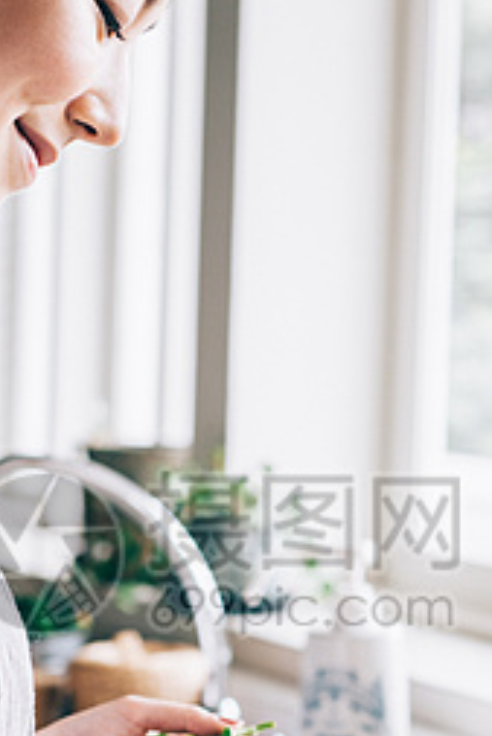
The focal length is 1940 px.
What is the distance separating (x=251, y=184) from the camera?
7.61 feet

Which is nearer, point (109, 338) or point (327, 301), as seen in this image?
point (327, 301)

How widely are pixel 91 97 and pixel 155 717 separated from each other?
1.21 ft

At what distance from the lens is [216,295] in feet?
7.73

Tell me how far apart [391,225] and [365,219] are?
0.14 ft

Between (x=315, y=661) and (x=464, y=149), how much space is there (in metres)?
0.85

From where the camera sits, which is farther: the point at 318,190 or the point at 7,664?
the point at 318,190

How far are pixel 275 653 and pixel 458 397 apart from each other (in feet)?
1.47

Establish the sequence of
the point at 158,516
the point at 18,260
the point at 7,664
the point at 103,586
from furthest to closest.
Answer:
the point at 18,260 > the point at 103,586 > the point at 158,516 > the point at 7,664

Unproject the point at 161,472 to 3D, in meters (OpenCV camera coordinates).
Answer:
(-0.09, 0.12, 2.16)

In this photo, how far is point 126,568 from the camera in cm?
211

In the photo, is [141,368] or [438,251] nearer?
[438,251]

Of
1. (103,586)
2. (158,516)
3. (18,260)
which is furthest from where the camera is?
(18,260)

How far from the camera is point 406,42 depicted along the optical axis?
7.93 ft

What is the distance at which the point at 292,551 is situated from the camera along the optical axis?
2432 millimetres

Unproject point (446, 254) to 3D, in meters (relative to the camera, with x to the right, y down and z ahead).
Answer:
(0.25, -0.14, 2.42)

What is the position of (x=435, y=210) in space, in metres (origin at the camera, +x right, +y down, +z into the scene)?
(0.23, -0.19, 2.41)

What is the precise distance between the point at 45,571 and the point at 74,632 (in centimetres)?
65

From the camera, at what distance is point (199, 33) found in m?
2.72

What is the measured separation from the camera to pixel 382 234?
2442mm

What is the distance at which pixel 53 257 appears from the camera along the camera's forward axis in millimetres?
2838

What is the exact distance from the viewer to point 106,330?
285 cm

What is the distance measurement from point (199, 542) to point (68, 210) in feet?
2.82
